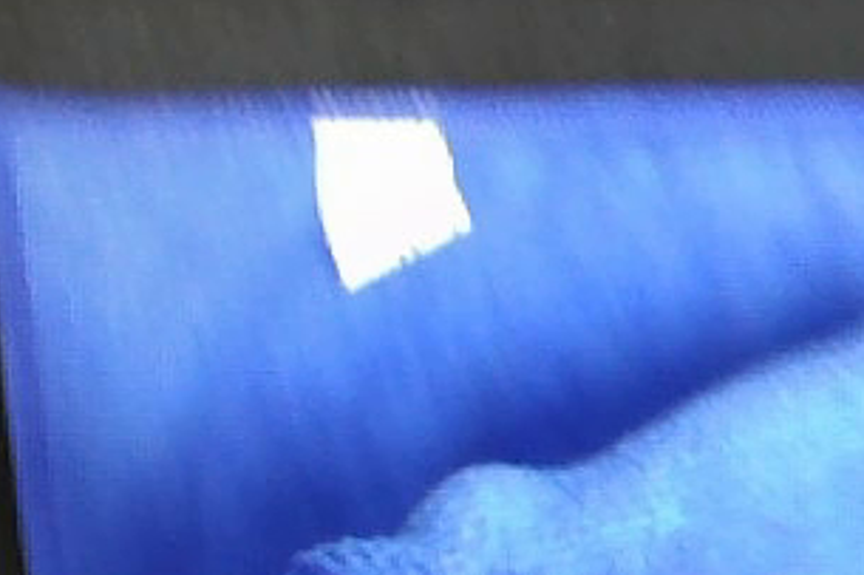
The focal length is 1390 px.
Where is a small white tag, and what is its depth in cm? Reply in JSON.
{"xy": [386, 194], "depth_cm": 24.0}
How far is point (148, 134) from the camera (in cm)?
22.6
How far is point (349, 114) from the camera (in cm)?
24.3
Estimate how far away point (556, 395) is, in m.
0.241
